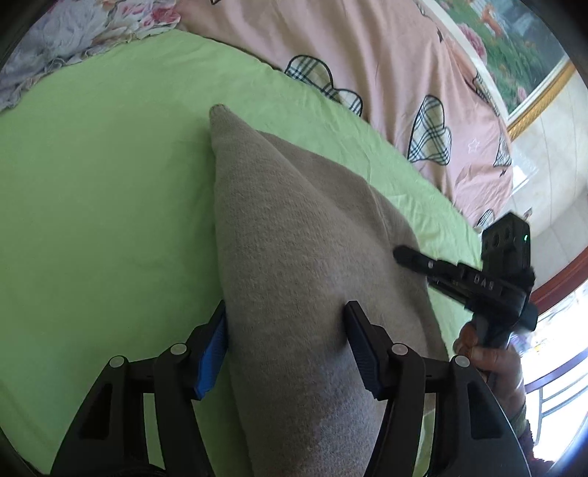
The beige fleece garment at (294,239) closer than 12 inches to the lens?
A) Yes
B) No
Answer: A
The green sheet at (110,202) closer than 11 inches to the lens?
A) Yes
B) No
Answer: A
The surface at (129,151) closer than 2.6 inches to the lens?
A) Yes
B) No
Answer: B
The surface at (211,395) closer than 8.9 inches to the lens?
A) No
B) Yes
Answer: B
The surface at (225,237) closer than 9 inches to the lens?
A) No
B) Yes
Answer: B
The surface at (134,171) closer than 2 inches to the lens?
A) Yes
B) No
Answer: B
How much distance separates the camera from the surface at (283,285)?
A) 1 inch
B) 4 inches
C) 2 inches
D) 9 inches
Answer: B
